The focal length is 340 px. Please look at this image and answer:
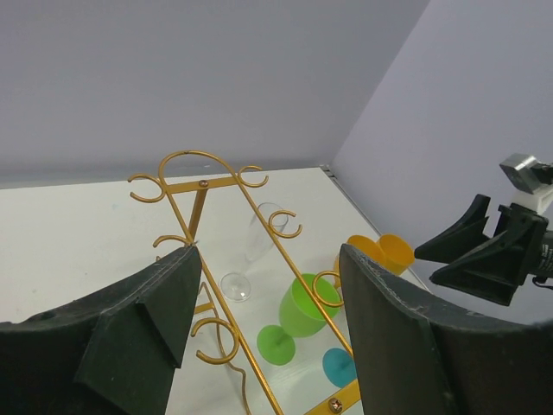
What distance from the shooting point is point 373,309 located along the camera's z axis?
0.299 feet

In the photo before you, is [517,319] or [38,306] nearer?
[38,306]

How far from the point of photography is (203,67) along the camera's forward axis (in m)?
0.692

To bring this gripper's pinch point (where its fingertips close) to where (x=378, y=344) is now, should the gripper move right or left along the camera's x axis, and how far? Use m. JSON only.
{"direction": "right", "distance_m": 0.030}

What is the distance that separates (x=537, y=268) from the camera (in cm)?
36.7

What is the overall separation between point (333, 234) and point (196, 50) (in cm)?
54.5

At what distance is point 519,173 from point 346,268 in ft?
1.127

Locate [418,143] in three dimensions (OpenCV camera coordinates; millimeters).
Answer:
(387, -187, 941)

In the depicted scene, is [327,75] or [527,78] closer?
[527,78]

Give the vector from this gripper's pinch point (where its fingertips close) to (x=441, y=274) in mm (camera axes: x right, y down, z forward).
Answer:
(184, 55, 226)

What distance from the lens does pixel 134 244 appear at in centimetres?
65.4

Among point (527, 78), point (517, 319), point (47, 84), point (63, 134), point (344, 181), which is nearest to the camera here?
point (47, 84)

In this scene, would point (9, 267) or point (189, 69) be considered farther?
point (189, 69)

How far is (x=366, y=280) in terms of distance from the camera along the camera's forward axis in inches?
3.89

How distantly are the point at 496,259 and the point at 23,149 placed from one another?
0.791 m

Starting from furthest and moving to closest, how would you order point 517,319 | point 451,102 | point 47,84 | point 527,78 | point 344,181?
point 344,181 > point 451,102 > point 517,319 > point 527,78 > point 47,84

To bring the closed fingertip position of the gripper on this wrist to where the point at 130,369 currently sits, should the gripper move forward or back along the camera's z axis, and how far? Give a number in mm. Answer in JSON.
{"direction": "back", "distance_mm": 69}

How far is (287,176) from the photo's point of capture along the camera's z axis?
1015 millimetres

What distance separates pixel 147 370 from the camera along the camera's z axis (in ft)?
0.295

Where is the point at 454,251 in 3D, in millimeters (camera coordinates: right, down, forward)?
(233, 54, 447)

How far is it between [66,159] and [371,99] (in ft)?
2.761

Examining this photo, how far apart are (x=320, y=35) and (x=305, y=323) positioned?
63.6cm

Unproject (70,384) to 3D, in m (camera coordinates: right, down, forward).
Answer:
(-0.038, 0.032, 0.061)

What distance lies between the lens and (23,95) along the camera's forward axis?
0.569m

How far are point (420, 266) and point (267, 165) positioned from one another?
0.535m

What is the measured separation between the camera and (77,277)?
0.567 m

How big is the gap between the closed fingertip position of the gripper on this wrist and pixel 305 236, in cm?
70.9
